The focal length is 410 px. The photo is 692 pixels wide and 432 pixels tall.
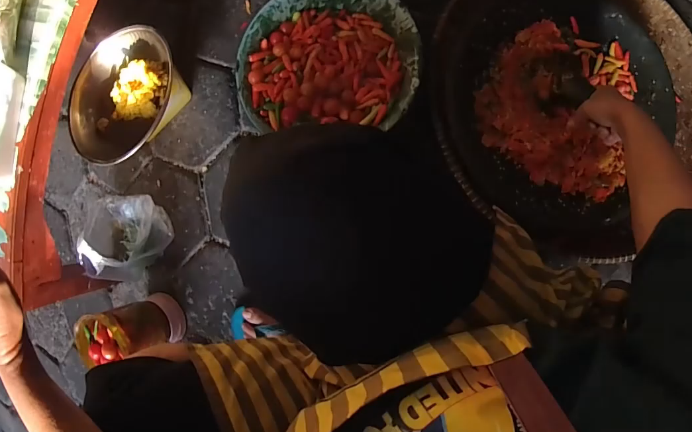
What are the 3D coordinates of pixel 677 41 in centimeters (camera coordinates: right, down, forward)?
(63.9, -34.1, 54.7)

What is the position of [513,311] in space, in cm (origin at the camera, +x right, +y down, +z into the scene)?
(13.2, 8.0, 30.3)

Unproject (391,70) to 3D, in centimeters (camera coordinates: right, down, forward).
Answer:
(6.9, -23.4, 62.6)

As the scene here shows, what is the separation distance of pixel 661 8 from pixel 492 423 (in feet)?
2.664

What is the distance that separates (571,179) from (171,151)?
0.714 metres

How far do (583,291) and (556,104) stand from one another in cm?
36.5

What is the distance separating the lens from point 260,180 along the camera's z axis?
31.9 centimetres

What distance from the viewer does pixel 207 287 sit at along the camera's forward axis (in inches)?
28.60

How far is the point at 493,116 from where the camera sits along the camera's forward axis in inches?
22.66

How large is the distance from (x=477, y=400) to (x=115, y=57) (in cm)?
80.0

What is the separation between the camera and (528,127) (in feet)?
1.894

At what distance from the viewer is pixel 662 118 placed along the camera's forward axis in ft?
1.705

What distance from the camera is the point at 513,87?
1.896 feet

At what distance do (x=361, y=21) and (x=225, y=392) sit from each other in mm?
583

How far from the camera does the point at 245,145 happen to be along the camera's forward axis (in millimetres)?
330

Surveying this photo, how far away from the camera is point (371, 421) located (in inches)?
9.63

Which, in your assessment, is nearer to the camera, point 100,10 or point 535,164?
point 535,164

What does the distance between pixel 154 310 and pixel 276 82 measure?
46.2 cm

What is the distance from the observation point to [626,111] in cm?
39.7
